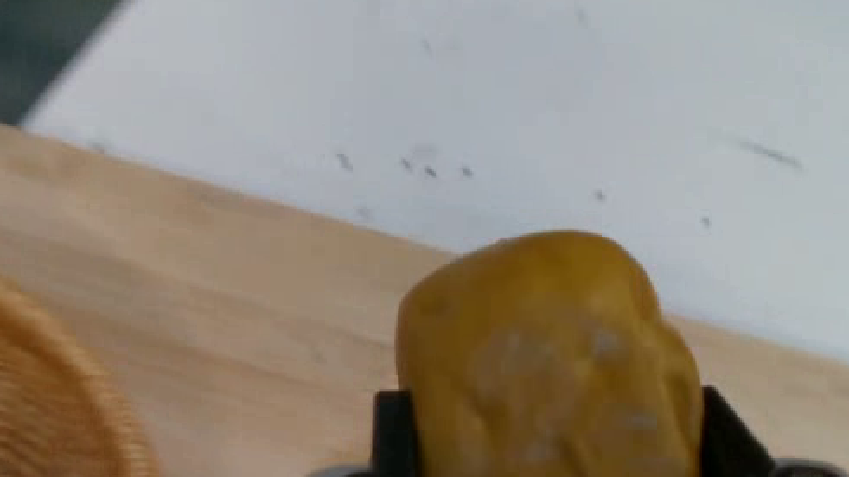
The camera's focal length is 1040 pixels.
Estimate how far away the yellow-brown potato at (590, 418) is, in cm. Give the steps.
True span ≈ 4.4 cm
Endpoints: (419, 434), (701, 409)
Apparent span = √((701 - 419)² + (434 - 409)²) = 283 px
Distance = focal length · true span / apparent span = 1040 · 4.4 / 283 = 16.2 cm
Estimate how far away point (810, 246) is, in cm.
41.7
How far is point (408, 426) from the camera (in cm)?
16.2
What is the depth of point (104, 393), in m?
0.299
